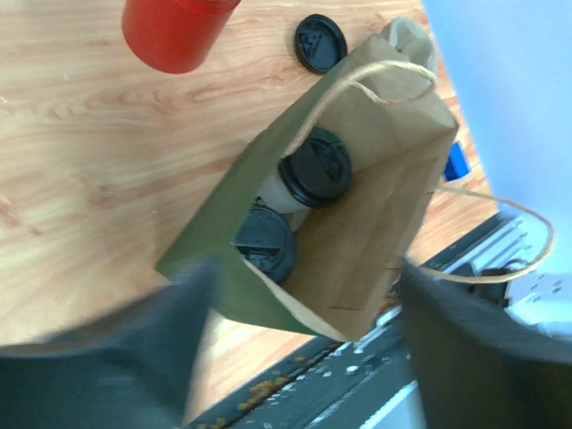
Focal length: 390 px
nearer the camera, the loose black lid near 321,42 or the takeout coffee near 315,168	takeout coffee
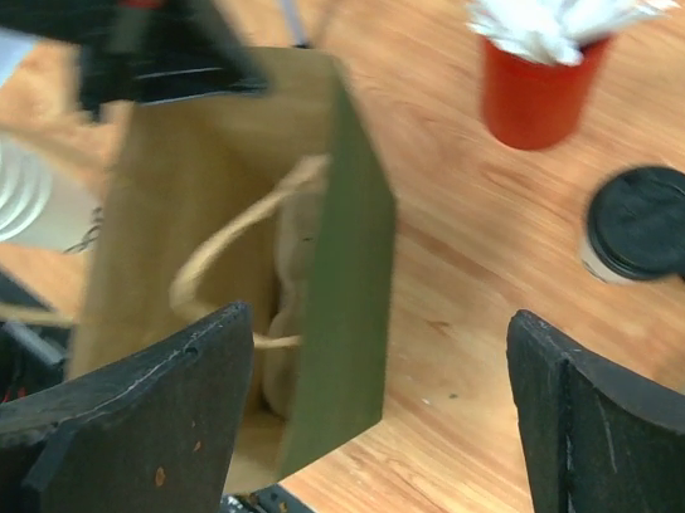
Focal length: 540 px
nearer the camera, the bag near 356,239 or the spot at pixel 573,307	bag near 356,239
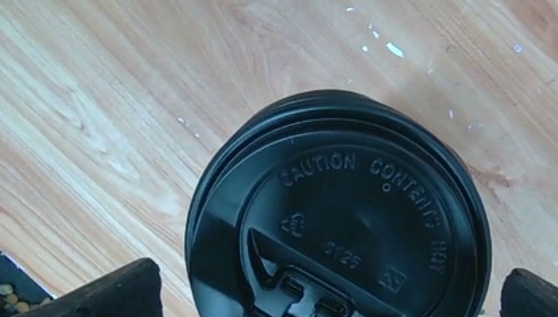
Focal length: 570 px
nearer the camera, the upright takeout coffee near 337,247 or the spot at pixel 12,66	upright takeout coffee near 337,247
